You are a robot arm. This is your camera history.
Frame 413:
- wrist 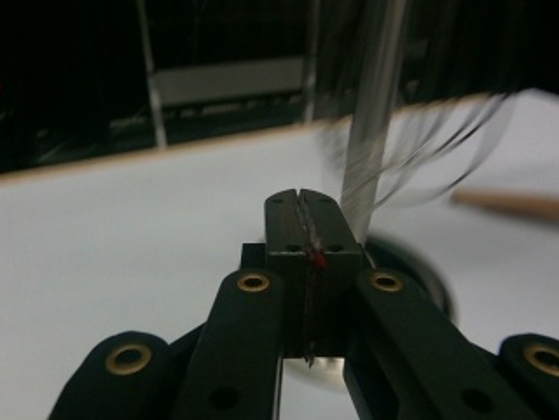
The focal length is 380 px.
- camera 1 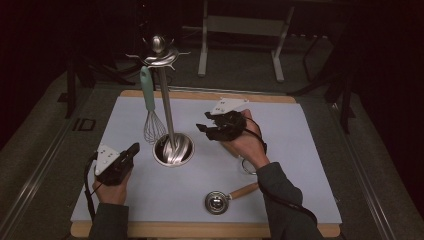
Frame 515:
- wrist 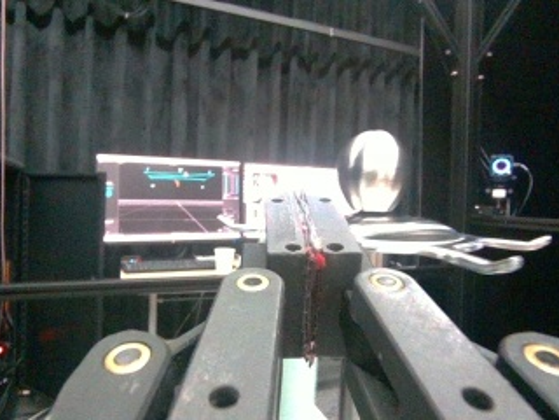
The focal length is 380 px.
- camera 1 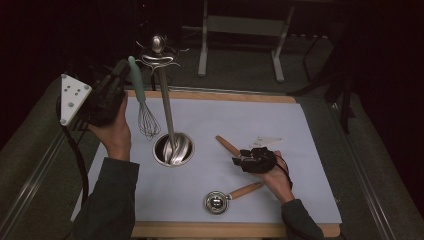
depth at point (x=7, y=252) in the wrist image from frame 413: 11.2 inches
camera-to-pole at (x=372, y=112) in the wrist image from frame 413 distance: 7.4 inches
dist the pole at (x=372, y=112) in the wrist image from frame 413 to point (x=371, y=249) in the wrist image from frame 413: 5.2 inches
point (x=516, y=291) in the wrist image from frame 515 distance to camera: 52.3 inches
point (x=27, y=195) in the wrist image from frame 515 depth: 64.1 inches
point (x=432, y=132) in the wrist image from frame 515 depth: 57.9 inches
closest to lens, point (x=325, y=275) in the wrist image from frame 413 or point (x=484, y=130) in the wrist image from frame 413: point (x=325, y=275) in the wrist image from frame 413
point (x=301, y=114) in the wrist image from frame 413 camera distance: 78.1 inches
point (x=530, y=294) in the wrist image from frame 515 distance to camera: 50.7 inches
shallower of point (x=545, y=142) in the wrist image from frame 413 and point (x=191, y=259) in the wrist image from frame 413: point (x=191, y=259) in the wrist image from frame 413
